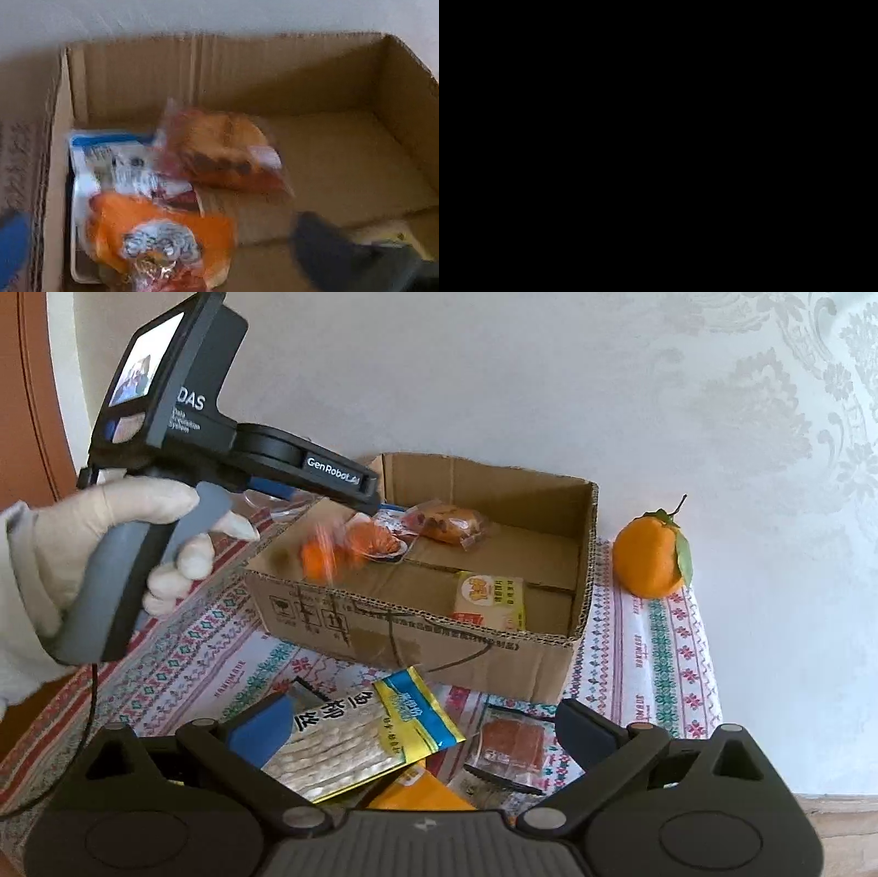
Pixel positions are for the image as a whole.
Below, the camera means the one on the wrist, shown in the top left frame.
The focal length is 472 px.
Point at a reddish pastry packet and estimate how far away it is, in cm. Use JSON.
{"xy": [219, 152], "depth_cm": 28.5}
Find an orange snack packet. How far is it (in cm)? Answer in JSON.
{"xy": [161, 245], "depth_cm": 22.6}
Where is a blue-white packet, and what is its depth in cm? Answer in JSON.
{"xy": [110, 162], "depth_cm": 29.2}
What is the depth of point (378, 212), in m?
0.27
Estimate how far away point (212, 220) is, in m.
0.26
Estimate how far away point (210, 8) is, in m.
0.32
